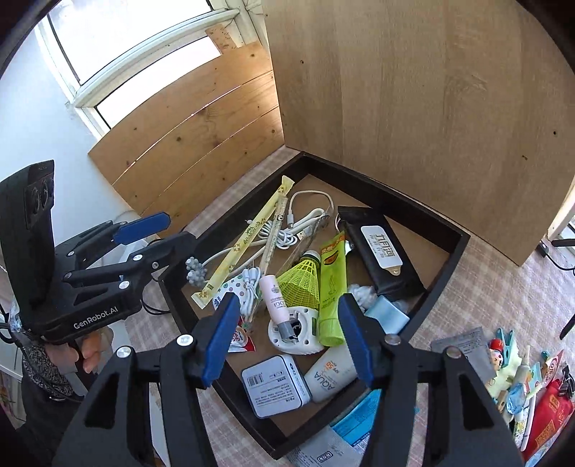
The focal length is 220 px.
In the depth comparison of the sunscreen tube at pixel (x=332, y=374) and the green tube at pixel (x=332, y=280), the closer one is the sunscreen tube.
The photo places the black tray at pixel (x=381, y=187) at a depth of 298mm.
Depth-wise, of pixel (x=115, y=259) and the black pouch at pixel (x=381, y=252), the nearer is the black pouch at pixel (x=381, y=252).
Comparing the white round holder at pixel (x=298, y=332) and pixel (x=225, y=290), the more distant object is pixel (x=225, y=290).
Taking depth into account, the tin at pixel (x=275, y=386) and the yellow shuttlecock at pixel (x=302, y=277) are 132mm apart.
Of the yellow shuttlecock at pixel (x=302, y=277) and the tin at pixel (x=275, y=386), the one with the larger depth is the yellow shuttlecock.
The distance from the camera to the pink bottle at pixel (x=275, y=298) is 239mm.
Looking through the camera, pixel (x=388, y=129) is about 284mm away.
